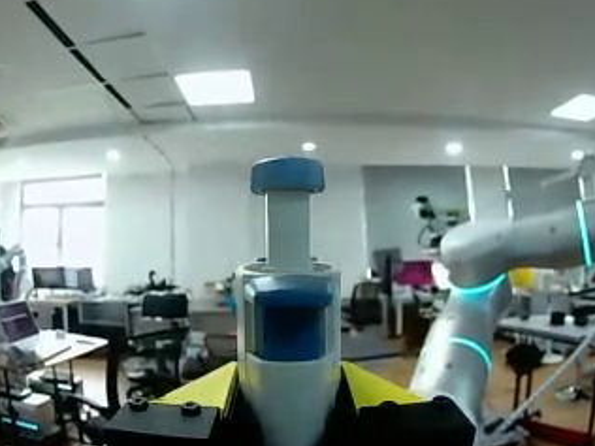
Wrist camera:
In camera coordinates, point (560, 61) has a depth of 2.5m.
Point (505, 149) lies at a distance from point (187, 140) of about 4.0m.
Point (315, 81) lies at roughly 3.2m from the camera.
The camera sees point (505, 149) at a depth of 4.8m.
